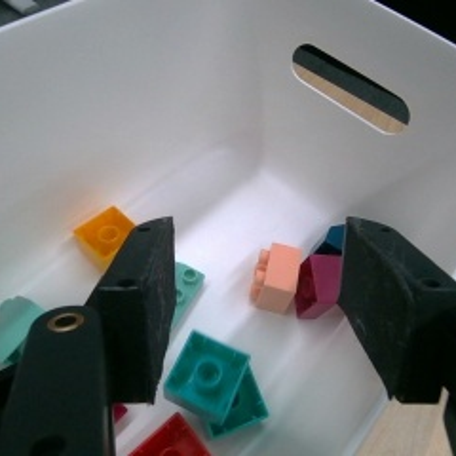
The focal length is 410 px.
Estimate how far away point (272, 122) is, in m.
0.300
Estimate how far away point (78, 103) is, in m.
0.209
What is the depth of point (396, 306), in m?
0.077
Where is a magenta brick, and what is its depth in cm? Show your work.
Pixel: (320, 268)
Edges: (314, 317), (321, 255)
Span in pixels = sqrt((321 - 314)^2 + (317 - 255)^2) = 62 px
Actual span: about 3.9 cm
Distance = focal length * actual span / span in pixels = 410 * 3.9 / 62 = 25.8 cm
